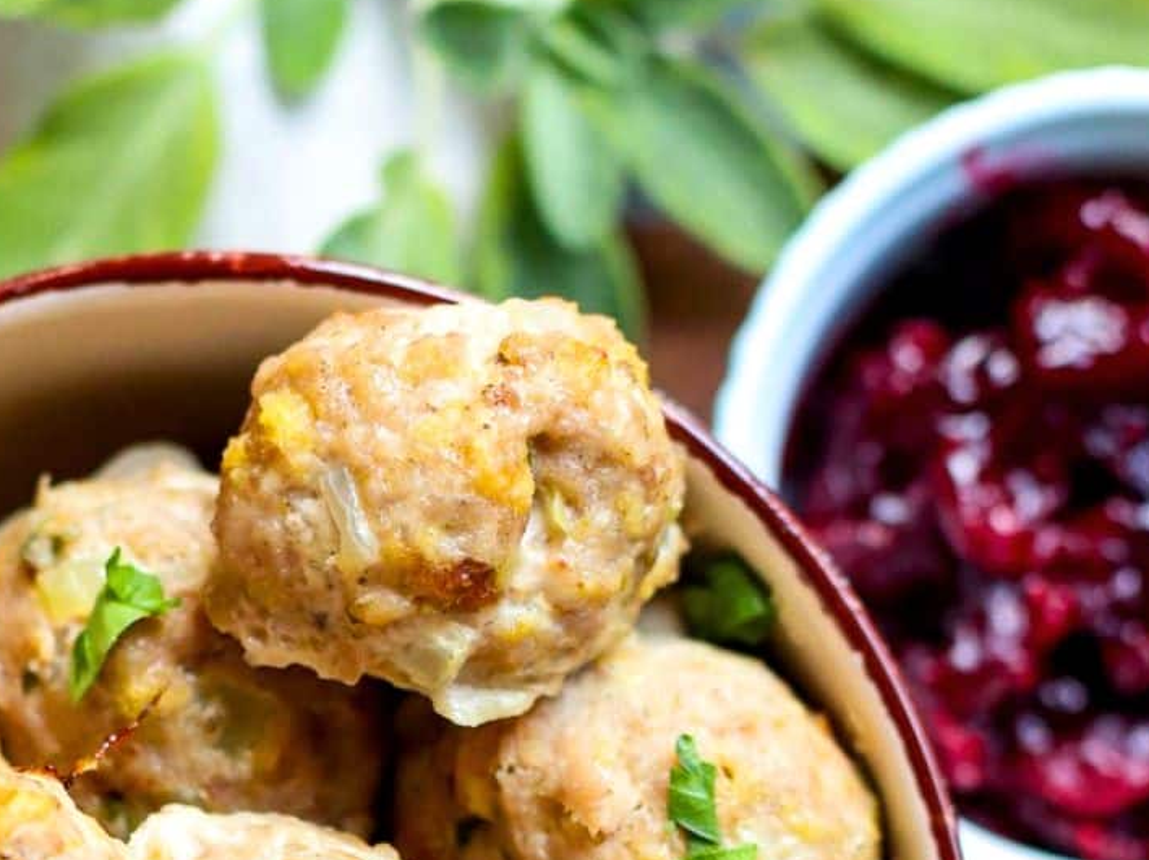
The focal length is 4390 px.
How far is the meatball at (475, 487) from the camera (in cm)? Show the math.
Endpoints: (215, 505), (684, 505)
Real size ≈ 4.0 cm
Size in pixels = 684 - 215 = 469 px
Distance = focal length * real size / size in pixels = 4390 * 4.0 / 469 = 37.4 cm
